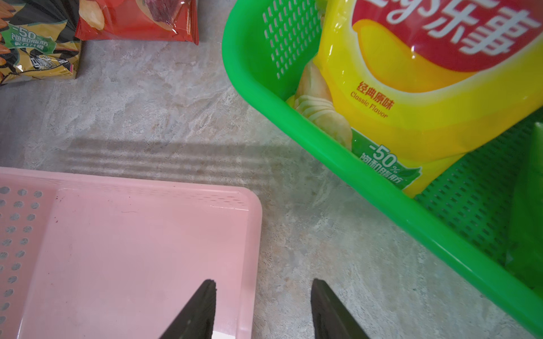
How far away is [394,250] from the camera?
195mm

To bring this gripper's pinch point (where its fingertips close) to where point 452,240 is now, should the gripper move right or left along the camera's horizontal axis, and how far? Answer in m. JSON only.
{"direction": "right", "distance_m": 0.105}

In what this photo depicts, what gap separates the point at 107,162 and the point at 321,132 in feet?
1.04

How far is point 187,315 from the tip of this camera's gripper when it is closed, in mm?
41

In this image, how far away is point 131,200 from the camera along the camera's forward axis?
26.6cm

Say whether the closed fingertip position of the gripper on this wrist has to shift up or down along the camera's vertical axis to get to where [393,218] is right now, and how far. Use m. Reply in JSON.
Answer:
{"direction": "up", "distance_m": 0.028}

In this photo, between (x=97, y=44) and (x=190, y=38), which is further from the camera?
(x=97, y=44)

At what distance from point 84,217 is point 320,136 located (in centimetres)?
34.1

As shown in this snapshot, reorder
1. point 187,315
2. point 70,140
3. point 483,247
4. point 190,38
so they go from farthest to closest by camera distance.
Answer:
point 70,140 > point 190,38 > point 483,247 > point 187,315

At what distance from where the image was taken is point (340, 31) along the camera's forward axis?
0.12m

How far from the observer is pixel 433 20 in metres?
0.10

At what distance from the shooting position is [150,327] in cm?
22.4

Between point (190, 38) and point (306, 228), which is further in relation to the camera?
point (190, 38)

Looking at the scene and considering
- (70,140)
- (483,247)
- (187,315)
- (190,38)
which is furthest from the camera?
(70,140)

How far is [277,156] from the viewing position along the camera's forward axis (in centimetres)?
23.5

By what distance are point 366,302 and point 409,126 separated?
0.16m

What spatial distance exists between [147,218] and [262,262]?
0.16m

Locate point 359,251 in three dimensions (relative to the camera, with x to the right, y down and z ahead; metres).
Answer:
(0.101, 0.072, 0.201)

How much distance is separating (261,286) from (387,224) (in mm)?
149

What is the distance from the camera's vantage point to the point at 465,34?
9.3 cm

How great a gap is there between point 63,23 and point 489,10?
0.49 metres

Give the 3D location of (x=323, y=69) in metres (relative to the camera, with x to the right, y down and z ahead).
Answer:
(0.044, -0.075, 0.141)

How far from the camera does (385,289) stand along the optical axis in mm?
190

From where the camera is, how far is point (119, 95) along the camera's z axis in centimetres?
30.2

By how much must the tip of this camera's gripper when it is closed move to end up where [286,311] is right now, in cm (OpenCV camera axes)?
(2.4, 8.1, 10.7)

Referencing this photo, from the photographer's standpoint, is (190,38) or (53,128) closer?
(190,38)

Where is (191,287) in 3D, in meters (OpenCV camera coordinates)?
(-0.085, 0.120, 0.223)
